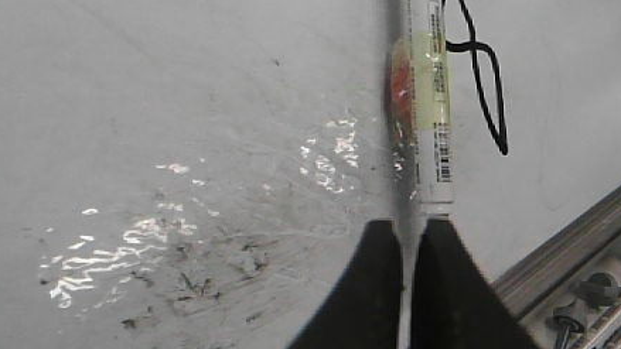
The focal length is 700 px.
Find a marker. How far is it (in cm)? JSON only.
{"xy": [426, 30], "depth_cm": 28.6}
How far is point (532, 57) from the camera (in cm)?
37.0
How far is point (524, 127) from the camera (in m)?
0.351
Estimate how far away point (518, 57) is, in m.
0.362
